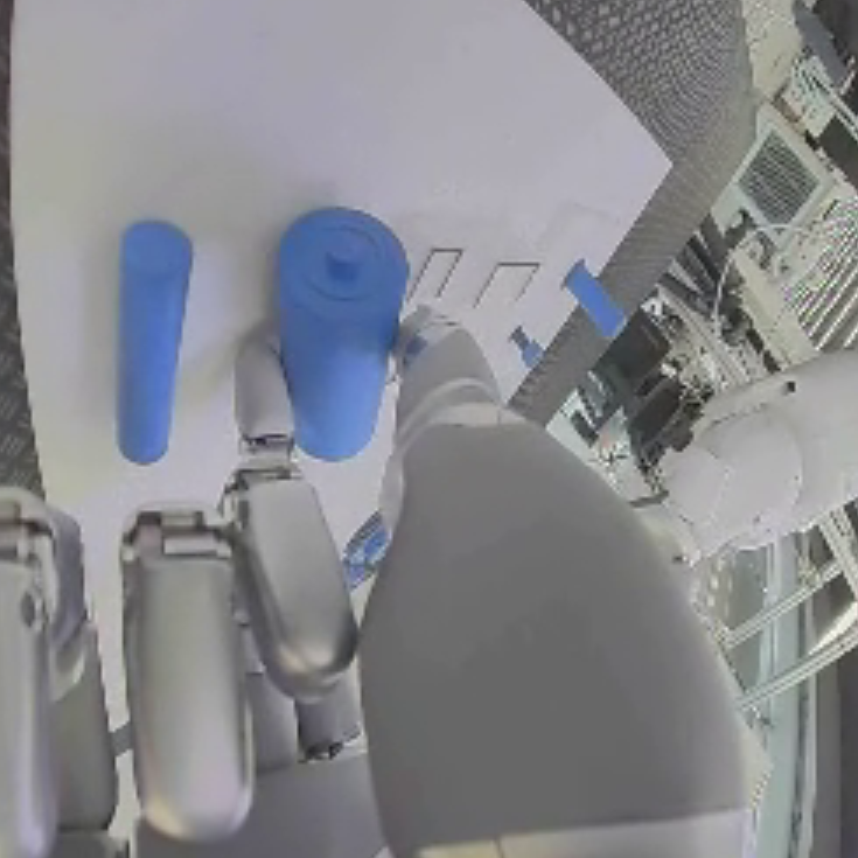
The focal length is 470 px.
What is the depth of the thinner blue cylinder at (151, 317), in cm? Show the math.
Actual span ~ 4.9 cm
Endpoints: (144, 464), (157, 223)
Span in pixels = sqrt((157 - 144)**2 + (464 - 223)**2) = 241 px
Distance from the camera = focal length * actual span / span in pixels = 470 * 4.9 / 241 = 9.6 cm
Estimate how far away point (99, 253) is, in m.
0.08
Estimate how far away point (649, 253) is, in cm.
42.9
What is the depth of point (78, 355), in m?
0.10
